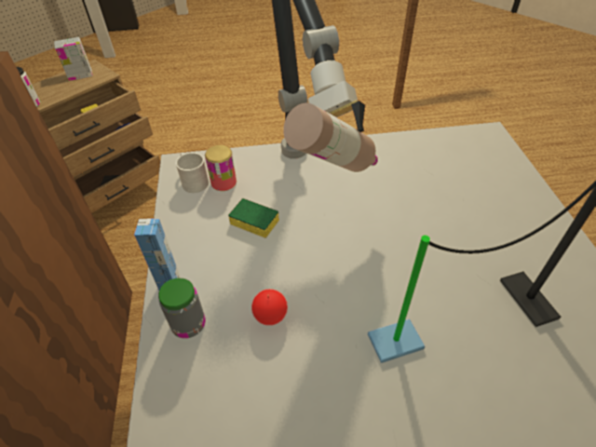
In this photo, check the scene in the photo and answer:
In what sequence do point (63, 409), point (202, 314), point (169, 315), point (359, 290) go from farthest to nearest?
point (63, 409)
point (359, 290)
point (202, 314)
point (169, 315)

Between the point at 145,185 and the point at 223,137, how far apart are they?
0.543 metres

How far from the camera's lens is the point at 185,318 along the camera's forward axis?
0.884 meters

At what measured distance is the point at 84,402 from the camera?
1302 mm

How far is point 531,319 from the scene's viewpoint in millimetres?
951

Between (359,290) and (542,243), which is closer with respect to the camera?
(359,290)

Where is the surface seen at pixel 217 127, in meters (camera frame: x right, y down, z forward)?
(-0.479, -0.574, 2.656)

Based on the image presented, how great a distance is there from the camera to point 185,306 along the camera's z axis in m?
0.867

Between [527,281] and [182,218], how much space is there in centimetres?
85.6

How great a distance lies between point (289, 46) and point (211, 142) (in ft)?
4.892

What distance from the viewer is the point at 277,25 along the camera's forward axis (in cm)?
111.5

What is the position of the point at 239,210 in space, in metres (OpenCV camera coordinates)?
(-0.150, -0.032, 1.147)

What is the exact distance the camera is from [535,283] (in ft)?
3.088

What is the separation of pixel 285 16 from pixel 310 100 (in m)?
0.272

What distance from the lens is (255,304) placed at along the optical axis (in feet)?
3.041

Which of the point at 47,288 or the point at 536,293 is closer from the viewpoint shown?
the point at 536,293

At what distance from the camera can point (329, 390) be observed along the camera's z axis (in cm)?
86.3
